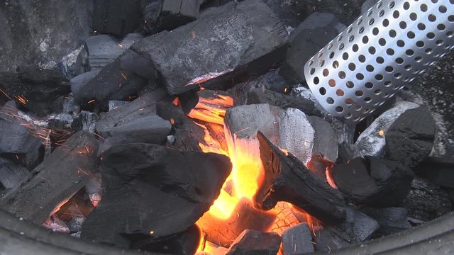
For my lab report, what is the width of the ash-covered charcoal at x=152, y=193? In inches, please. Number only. 2.6
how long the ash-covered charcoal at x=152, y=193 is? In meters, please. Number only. 0.105
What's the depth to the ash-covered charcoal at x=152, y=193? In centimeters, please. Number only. 52.9
